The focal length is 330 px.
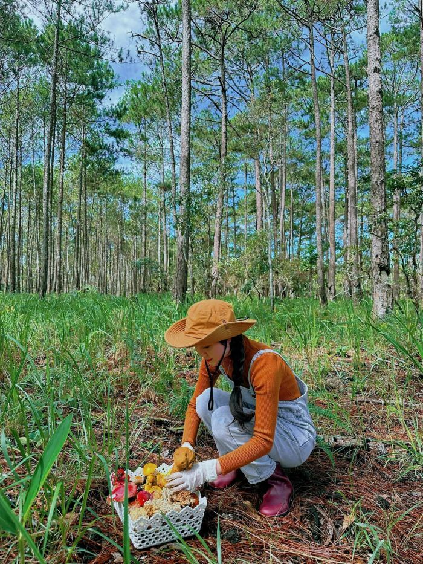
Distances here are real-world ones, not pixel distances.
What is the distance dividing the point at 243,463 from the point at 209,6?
41.1 feet

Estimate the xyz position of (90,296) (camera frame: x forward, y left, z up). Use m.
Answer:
(6.27, 2.28, -0.27)

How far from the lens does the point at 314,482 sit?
1.58 m

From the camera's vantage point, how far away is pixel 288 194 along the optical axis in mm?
22359

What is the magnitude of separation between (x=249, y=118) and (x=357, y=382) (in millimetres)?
9912

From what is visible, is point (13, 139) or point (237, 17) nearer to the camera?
point (237, 17)

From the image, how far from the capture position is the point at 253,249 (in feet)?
30.2

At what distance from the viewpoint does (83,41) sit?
9305 millimetres

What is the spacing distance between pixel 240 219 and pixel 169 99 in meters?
13.6

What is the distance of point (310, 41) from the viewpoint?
923cm

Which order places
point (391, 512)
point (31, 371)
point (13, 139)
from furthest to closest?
point (13, 139), point (31, 371), point (391, 512)

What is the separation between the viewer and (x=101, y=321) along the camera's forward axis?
2.97 m

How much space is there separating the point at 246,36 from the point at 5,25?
7.37 m

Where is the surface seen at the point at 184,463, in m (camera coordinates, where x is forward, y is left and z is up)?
(1.23, 0.10, -0.67)

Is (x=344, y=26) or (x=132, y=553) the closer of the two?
(x=132, y=553)

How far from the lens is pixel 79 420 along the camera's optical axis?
1.86m

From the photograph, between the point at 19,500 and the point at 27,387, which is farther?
the point at 27,387

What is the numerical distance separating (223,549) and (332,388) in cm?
149

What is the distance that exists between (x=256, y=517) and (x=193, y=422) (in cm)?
45

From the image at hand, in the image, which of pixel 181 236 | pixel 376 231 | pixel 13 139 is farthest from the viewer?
pixel 13 139

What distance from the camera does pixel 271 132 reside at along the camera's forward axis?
389 inches

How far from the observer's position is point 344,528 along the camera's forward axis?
1283mm

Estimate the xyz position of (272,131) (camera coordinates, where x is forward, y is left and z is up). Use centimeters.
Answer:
(971, -179, 438)
